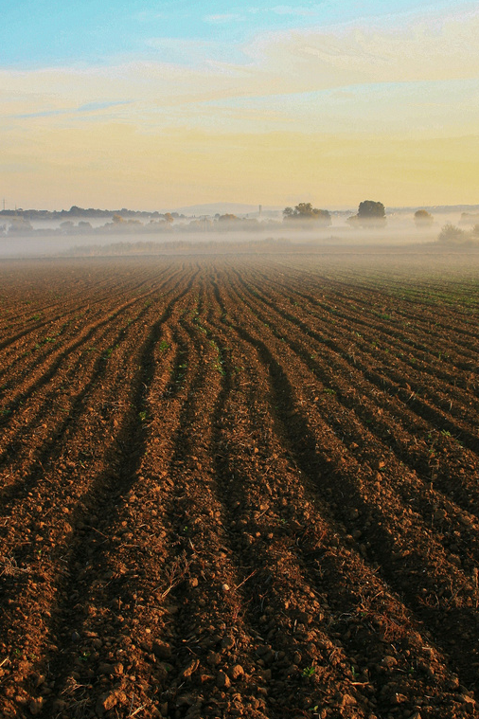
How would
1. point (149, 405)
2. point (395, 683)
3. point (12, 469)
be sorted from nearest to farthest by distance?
point (395, 683), point (12, 469), point (149, 405)

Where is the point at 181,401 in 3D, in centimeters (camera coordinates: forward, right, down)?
(999, -112, 80)

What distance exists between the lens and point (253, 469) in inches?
281

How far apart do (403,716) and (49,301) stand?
25.4m

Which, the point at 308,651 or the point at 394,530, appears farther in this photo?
the point at 394,530

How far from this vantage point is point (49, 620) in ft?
14.5

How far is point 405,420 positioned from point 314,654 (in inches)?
216

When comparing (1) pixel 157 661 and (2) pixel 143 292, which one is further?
(2) pixel 143 292

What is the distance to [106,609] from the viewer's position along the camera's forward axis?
4.49m

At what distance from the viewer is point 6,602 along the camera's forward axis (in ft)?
15.0

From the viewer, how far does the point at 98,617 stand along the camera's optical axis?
14.4 feet

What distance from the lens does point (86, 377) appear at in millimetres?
11505

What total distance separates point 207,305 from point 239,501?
18.0 m

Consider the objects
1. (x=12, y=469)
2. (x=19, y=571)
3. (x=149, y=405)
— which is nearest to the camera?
(x=19, y=571)

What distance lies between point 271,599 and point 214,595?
510 millimetres

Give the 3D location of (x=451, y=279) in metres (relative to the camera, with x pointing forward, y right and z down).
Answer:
(35.44, 15.00, -5.66)

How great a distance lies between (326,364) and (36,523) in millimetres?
8123

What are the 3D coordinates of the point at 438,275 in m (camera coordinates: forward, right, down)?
(39.97, 15.92, -6.76)

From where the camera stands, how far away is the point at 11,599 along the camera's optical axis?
4.60m

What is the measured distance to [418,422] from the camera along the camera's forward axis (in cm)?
865

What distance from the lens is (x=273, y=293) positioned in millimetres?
28411

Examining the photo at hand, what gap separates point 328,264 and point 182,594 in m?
53.2

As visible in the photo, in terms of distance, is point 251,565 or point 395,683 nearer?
point 395,683
